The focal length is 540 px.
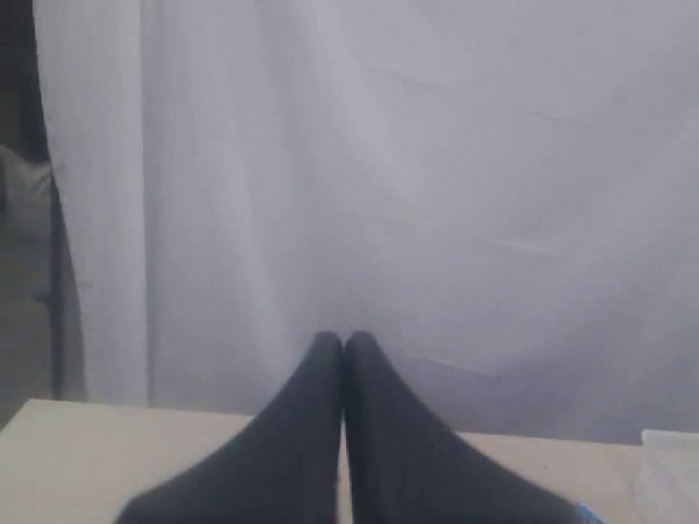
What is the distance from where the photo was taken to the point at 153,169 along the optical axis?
0.849 m

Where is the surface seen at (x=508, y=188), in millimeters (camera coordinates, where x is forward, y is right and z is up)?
(952, 282, 88)

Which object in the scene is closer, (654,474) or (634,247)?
(654,474)

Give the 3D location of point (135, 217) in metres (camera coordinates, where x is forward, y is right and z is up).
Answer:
(0.857, -0.337, 0.033)

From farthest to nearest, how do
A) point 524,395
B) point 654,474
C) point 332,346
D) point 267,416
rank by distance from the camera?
point 524,395 → point 654,474 → point 332,346 → point 267,416

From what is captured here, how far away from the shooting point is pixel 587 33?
0.876 m

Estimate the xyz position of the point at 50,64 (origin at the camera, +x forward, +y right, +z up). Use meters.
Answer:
(0.767, -0.420, 0.245)

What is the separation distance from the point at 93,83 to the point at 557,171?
76.1 cm

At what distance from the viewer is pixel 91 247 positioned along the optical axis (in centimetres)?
87.0

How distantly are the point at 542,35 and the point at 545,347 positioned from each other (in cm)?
57.7

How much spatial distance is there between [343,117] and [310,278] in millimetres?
287

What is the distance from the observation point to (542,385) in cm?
108.6

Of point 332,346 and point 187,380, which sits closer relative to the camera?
point 332,346

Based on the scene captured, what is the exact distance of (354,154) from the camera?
885 mm

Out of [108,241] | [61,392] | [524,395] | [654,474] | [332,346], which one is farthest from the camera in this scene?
[524,395]

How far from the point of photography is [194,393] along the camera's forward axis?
1.002 metres

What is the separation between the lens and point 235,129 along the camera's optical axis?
2.783 ft

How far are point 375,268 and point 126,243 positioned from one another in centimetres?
41.9

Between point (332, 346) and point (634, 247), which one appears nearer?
point (332, 346)

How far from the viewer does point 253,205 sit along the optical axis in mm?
894

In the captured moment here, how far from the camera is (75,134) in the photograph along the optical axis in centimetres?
80.7

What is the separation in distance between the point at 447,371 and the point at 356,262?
11.80 inches

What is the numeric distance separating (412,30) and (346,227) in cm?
33.5
